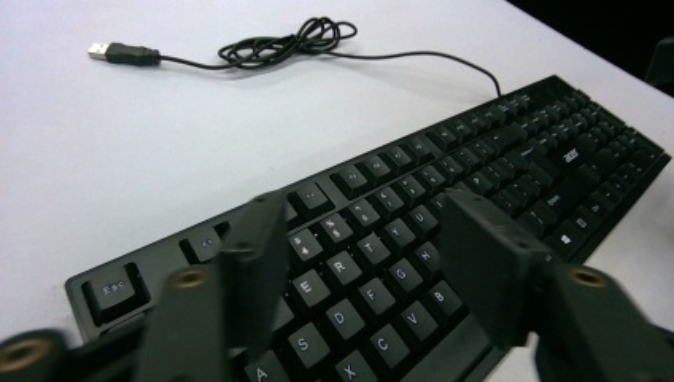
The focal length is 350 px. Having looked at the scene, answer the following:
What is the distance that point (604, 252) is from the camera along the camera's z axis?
234mm

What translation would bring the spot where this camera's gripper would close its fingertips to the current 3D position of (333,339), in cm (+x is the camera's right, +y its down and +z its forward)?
(-1.1, 5.3, 2.7)

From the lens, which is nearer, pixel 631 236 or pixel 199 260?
pixel 199 260

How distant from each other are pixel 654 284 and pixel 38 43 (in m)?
0.45

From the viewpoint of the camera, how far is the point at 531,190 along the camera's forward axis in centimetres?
22.4

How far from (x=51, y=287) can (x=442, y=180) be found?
200mm

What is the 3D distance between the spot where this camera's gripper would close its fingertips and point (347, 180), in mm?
77

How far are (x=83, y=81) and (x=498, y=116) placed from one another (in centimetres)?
29.5

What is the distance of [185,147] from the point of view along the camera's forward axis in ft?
0.69

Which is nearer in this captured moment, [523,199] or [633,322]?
[633,322]

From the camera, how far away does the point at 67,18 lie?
264mm

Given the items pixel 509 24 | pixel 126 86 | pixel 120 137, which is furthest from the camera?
pixel 509 24

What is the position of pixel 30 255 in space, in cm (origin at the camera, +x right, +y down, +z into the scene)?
(-13.4, 2.8, 15.0)

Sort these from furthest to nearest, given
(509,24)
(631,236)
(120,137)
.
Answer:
(509,24)
(631,236)
(120,137)

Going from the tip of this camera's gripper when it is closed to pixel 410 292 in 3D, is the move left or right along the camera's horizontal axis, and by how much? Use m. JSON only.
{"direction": "right", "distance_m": 0.024}

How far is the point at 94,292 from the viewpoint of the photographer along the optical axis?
0.13m

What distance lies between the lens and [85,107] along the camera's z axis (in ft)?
0.69

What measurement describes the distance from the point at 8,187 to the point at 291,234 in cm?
14.2

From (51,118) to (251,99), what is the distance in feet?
0.39

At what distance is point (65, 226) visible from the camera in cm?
16.2

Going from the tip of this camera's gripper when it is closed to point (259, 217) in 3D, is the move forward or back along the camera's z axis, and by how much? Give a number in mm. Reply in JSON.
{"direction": "back", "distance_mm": 26}

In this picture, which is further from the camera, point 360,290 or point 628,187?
point 628,187

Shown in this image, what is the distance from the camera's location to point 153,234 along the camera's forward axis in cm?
16.9

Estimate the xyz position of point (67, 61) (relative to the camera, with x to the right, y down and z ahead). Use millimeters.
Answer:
(-185, -89, 234)

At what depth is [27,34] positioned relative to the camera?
0.24 meters

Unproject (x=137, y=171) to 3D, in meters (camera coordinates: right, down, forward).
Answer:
(-0.111, -0.011, 0.191)

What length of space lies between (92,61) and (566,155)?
35.6 cm
